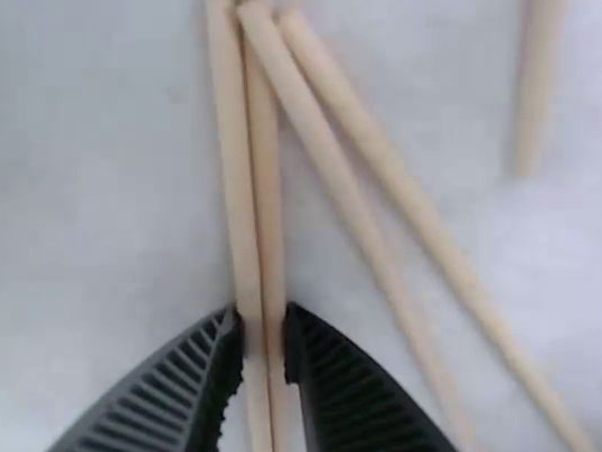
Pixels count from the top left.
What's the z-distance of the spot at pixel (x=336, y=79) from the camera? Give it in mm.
Approximately 98 mm.

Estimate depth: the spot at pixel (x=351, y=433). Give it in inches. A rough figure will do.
It's about 3 in away.

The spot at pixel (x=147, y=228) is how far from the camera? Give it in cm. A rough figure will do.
Estimated at 11 cm.

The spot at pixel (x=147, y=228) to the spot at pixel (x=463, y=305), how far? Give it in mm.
The distance is about 80 mm.

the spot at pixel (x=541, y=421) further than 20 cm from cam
Nope

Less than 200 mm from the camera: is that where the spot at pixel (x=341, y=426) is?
Yep

